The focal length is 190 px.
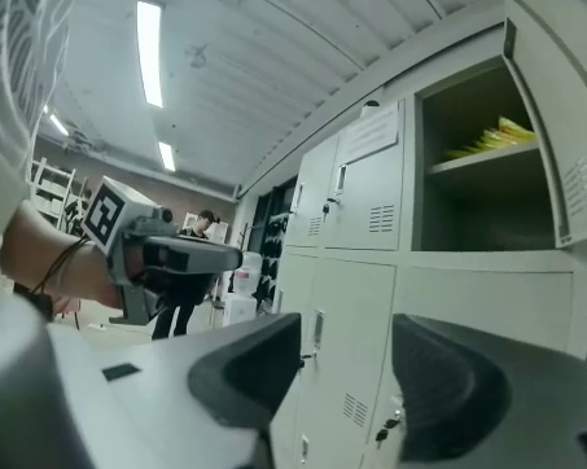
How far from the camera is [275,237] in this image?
326.1cm

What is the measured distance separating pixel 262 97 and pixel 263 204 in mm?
2635

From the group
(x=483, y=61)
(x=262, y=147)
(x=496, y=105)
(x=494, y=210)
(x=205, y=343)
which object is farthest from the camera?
(x=262, y=147)

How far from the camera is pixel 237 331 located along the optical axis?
79 millimetres

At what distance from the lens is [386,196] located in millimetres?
403

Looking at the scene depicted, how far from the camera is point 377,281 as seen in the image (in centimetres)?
38.1

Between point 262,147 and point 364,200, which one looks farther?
point 262,147

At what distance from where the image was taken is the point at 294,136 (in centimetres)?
234.0

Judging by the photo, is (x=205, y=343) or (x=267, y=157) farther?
(x=267, y=157)

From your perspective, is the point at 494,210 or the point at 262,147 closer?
the point at 494,210

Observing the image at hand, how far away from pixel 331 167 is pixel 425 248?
436 mm

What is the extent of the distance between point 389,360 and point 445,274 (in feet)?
0.659

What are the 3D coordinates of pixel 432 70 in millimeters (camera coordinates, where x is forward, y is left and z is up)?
(762, -798, 1031)

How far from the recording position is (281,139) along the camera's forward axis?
2.622 m

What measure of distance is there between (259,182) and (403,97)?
3554 mm

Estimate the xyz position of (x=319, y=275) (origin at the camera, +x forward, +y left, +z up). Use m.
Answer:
(0.580, -0.075, -0.123)

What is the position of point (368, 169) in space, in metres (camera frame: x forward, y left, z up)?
(0.477, -0.197, 0.177)

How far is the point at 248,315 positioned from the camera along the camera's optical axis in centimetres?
214.1

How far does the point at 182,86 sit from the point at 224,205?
3435 mm

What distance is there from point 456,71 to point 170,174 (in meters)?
5.400

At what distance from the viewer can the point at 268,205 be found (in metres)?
3.779

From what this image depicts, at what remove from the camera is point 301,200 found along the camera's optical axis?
32.11 inches

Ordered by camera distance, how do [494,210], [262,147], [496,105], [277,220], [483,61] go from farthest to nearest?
[277,220] → [262,147] → [494,210] → [496,105] → [483,61]
